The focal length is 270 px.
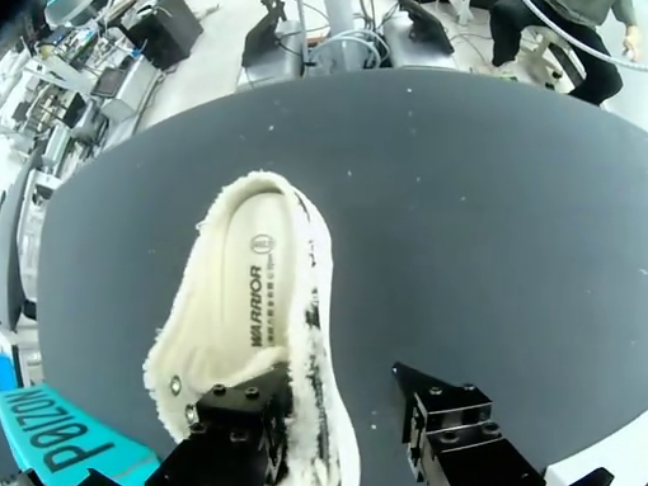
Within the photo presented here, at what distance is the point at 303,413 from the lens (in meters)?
0.09

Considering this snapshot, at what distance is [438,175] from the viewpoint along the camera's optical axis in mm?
181

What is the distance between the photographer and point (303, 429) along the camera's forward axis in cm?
8.6

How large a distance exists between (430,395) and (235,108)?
27.4 centimetres

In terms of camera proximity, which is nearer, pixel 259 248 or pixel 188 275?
pixel 188 275

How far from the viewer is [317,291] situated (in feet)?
0.39

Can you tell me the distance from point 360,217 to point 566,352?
7.81 inches

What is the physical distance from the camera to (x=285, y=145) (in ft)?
0.69

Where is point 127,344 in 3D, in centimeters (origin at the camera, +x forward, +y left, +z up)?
(20.7, 20.5, -9.6)

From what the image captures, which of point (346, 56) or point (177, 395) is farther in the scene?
point (346, 56)

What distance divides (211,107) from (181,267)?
0.17 metres

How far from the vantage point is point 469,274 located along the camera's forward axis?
0.16 metres

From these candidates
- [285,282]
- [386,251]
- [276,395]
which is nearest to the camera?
[276,395]

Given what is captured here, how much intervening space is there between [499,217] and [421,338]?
0.11 meters

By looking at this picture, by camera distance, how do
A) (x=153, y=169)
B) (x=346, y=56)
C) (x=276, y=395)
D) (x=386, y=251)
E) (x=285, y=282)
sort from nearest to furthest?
(x=276, y=395) → (x=285, y=282) → (x=386, y=251) → (x=153, y=169) → (x=346, y=56)

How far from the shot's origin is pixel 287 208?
155mm

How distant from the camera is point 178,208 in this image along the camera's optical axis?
22.0 centimetres

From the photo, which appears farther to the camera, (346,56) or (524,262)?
(346,56)

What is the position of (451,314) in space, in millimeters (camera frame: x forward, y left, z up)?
(160, -85, -46)

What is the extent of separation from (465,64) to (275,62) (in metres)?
0.93

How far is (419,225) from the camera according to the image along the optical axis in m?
0.18

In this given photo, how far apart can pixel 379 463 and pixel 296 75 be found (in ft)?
3.34

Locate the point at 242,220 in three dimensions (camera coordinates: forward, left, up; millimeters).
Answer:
(165, 52, 15)
